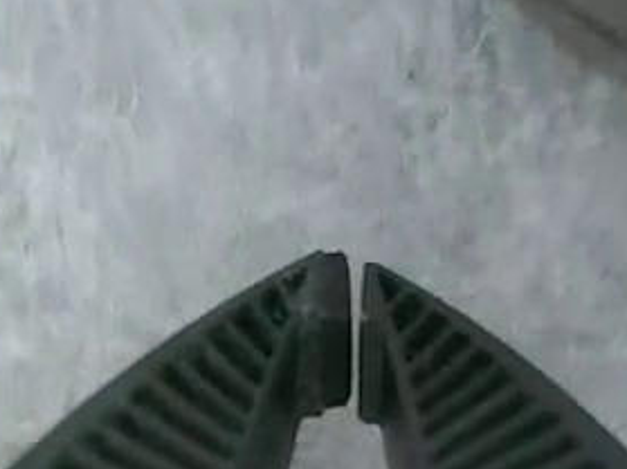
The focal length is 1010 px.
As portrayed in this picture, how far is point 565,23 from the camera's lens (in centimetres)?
21.6

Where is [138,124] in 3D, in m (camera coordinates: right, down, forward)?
(-0.042, -0.027, 0.250)

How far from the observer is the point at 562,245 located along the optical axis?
0.829ft

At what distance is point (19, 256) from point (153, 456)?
17.1 centimetres

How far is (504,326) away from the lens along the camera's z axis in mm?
260

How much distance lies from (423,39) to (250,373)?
0.142 meters

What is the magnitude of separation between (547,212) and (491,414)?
15.4cm

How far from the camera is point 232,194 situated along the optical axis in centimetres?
25.3

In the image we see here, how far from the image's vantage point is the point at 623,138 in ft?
0.802

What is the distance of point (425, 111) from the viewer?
0.245 metres

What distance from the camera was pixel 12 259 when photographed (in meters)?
0.261

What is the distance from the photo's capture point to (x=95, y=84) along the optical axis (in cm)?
24.8

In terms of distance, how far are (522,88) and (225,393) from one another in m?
0.152

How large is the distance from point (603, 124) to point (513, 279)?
0.149 ft

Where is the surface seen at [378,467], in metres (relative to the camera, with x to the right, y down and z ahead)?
(0.017, 0.060, 0.269)

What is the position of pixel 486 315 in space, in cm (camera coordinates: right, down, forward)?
(4.4, 2.1, 25.9)

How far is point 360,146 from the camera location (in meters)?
0.248
